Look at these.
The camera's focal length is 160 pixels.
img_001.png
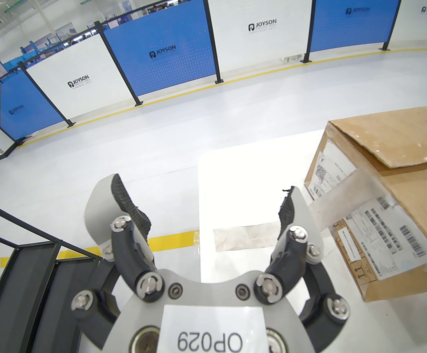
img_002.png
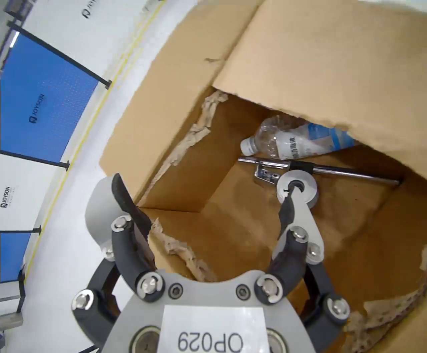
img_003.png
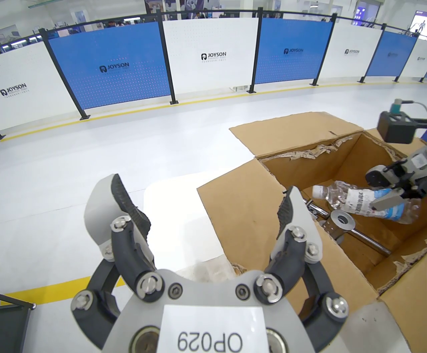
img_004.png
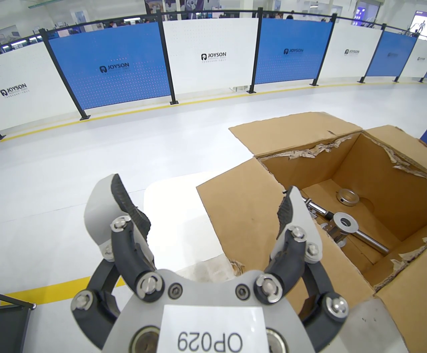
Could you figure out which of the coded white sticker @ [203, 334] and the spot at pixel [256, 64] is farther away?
the spot at pixel [256, 64]
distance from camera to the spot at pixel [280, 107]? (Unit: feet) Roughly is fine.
about 8 feet
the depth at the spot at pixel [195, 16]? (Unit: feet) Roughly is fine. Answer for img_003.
about 7 feet
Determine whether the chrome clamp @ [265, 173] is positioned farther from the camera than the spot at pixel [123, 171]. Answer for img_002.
yes
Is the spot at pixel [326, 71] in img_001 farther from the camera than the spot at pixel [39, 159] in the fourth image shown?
yes
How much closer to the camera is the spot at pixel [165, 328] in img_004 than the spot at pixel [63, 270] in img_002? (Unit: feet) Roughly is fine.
6 feet
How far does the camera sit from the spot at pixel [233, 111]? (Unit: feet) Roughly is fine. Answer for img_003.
about 8 feet
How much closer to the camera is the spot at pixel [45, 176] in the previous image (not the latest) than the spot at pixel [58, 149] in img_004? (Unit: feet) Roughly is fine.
1 foot
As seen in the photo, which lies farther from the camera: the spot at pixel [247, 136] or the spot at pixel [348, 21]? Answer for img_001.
the spot at pixel [348, 21]
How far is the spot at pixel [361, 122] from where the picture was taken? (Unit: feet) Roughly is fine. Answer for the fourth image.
about 7 feet
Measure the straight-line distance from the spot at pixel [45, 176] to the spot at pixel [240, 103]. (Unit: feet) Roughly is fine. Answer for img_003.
about 9 feet
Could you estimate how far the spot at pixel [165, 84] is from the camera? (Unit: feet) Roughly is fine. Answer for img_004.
about 8 feet
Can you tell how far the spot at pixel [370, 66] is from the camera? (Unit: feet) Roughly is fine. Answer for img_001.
about 7 feet
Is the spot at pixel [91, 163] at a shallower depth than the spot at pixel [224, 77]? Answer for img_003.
yes
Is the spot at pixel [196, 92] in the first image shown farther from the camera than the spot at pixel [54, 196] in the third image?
yes
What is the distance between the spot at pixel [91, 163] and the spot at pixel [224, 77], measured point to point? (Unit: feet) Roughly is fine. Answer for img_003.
about 8 feet
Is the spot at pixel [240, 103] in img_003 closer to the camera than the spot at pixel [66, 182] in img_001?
no
